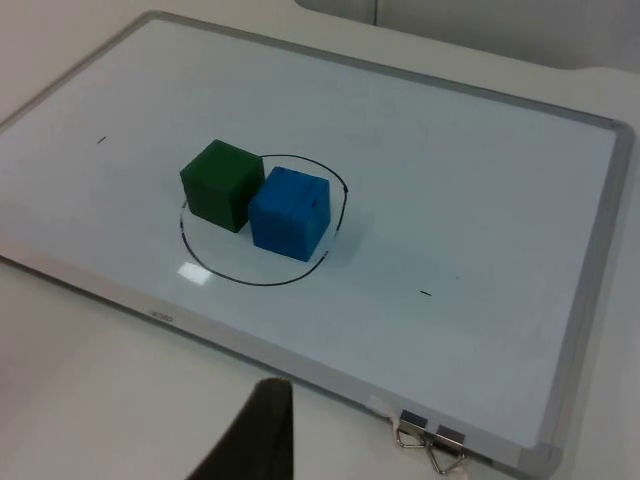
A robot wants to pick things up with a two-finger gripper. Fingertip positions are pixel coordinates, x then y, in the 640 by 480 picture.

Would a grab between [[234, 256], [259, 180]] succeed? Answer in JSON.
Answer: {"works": false, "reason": "slips"}

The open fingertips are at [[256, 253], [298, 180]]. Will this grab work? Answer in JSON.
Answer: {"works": true}

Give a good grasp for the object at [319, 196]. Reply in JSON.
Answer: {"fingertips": [[239, 229], [344, 214]]}

